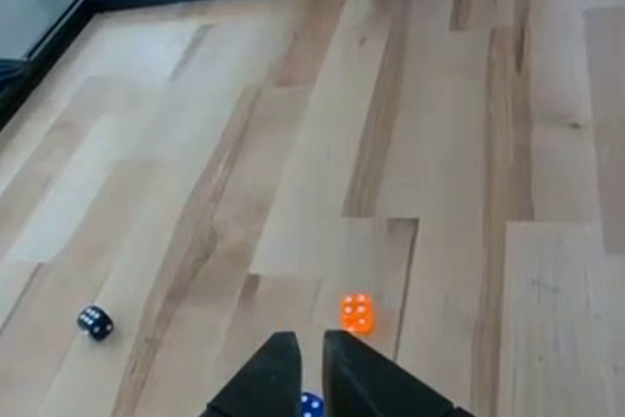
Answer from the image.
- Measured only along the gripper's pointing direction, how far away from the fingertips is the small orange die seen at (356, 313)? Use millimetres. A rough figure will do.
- 167 mm.
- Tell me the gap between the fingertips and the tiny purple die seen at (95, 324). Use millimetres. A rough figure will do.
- 234 mm.
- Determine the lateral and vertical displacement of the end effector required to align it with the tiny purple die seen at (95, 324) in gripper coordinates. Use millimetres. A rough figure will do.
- Left by 97 mm / down by 93 mm.
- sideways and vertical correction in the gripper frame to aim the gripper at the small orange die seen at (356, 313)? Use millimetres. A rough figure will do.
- Right by 38 mm / down by 74 mm.
